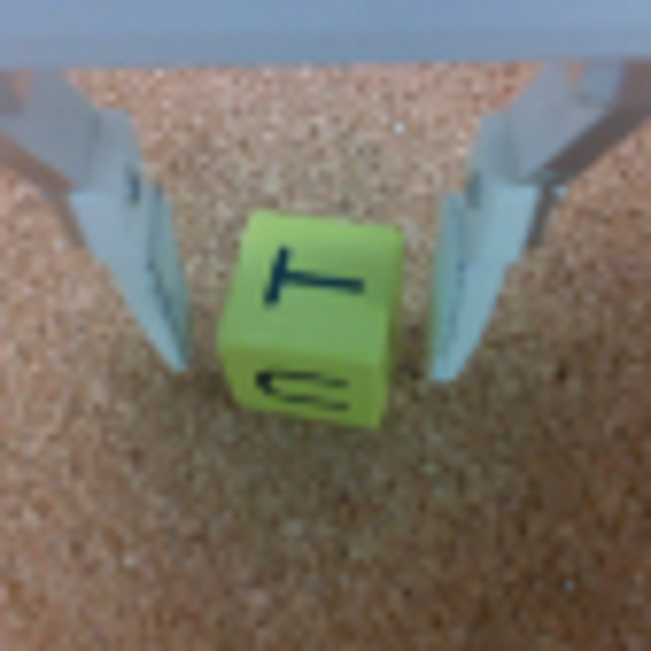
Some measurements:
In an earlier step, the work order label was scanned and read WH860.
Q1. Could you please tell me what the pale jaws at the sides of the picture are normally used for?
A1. They are normally used for gripping and holding objects.

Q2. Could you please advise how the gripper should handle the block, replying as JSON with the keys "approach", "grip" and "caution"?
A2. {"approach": "Keep the block between the open jaws and line them up with two opposite sides", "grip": "Close both jaws evenly with gentle, firm pressure", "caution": "Check that the block is held securely before lifting"}

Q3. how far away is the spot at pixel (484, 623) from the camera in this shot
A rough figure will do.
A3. 0.17 meters

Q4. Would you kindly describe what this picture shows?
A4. A yellow-green cube with dark letter-like markings, including a T on top, sits on a speckled brown, cork-like surface between the two open jaws of a gripper.

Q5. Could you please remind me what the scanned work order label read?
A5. The work order label read WH860.

